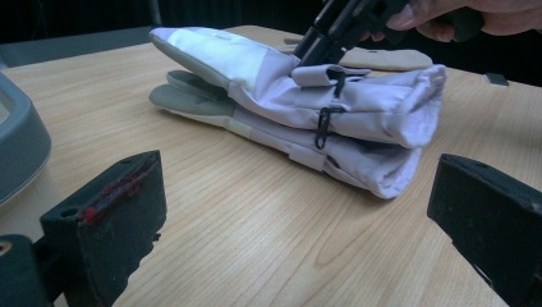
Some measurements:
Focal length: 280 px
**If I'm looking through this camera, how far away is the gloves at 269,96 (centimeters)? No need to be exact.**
21 cm.

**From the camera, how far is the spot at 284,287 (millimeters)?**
135 mm.

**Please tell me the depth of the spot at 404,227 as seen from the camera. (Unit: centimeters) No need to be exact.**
17 cm.

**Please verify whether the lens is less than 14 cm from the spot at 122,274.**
Yes.

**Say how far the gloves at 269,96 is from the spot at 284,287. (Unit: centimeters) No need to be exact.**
13 cm.

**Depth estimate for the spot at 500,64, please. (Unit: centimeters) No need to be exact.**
42 cm.

